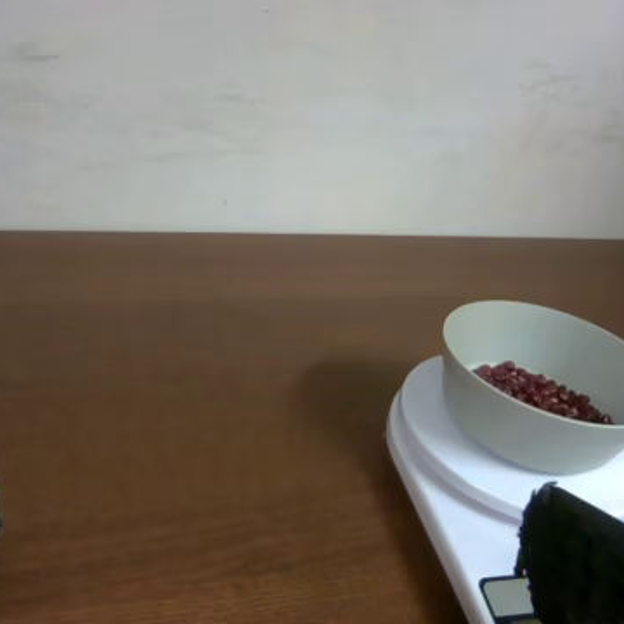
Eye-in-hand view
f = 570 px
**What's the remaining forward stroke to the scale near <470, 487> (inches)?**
5.9 in.

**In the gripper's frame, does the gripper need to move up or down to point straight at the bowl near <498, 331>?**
Down.

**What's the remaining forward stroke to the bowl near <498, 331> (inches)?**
9.9 in.

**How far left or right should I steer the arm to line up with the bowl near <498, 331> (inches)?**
5.9 in right.

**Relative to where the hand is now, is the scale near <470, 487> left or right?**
Right.

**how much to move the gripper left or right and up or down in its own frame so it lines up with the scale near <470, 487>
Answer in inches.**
4.1 in right, 5.4 in down.

